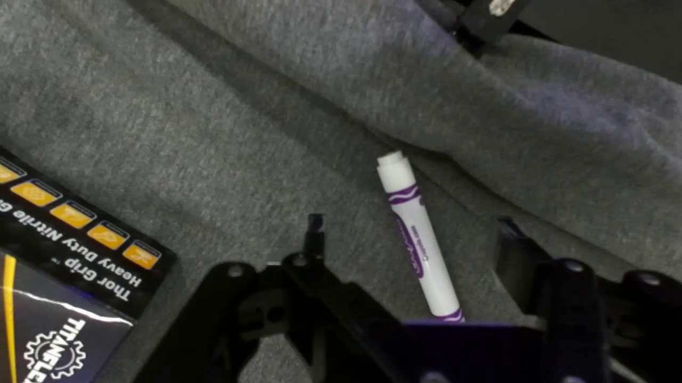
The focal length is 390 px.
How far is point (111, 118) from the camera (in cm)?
19.0
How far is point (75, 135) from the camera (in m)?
0.19
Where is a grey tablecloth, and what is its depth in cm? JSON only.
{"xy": [224, 153], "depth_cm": 19.2}
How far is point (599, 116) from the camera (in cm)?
16.3
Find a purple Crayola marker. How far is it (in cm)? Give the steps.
Pixel: (419, 239)
Opposite edges: (406, 244), (434, 234)
Apparent span = √((434 - 406)² + (244 - 234)²) = 30 px
True span ≈ 1.4 cm
Distance from the camera = focal length × true span / apparent span = 390 × 1.4 / 30 = 18.2 cm
